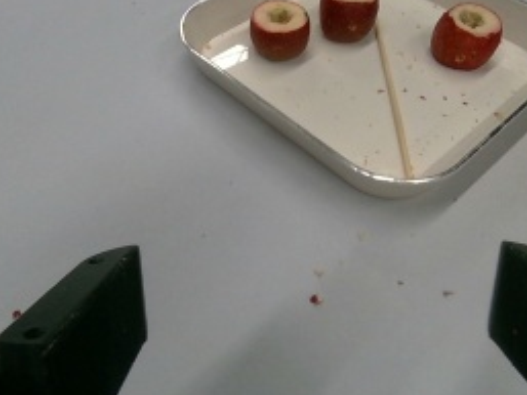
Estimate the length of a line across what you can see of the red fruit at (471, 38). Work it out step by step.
True size ≈ 3.0 cm
Endpoints: (437, 22), (494, 50)
Apparent size = sqrt((494 - 437)^2 + (50 - 22)^2) = 64 px
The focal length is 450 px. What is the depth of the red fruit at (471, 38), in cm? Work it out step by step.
Depth = focal length * true size / apparent size = 450 * 3.0 / 64 = 21.1 cm
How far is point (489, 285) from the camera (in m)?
0.159
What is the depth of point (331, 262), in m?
0.163
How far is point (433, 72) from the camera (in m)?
0.218
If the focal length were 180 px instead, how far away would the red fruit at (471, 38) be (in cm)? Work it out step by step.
Depth = focal length * true size / apparent size = 180 * 3.0 / 64 = 8.4 cm
